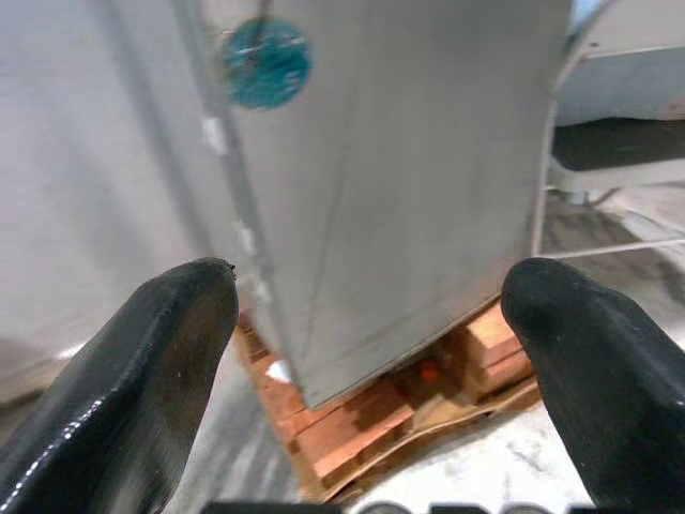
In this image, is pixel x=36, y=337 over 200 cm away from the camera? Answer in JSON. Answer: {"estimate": false}
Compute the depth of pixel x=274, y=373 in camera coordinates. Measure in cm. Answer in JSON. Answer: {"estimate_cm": 73.2}
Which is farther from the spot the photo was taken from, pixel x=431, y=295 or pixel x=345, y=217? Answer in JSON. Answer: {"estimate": "pixel x=431, y=295"}
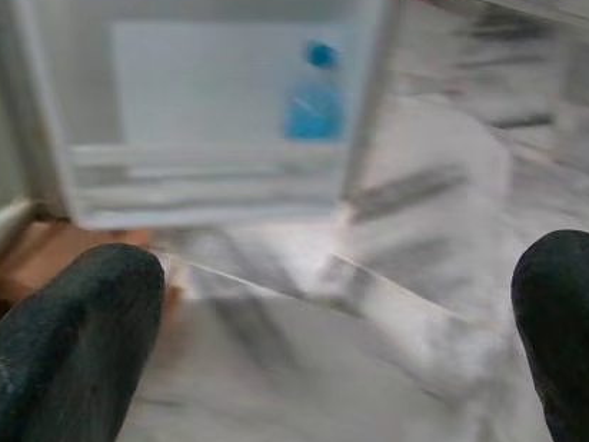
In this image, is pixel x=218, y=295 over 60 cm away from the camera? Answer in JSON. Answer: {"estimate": true}
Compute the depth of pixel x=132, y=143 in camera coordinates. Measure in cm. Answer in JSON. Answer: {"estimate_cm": 71.8}
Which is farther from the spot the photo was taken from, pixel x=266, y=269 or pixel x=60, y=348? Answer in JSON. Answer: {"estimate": "pixel x=266, y=269"}
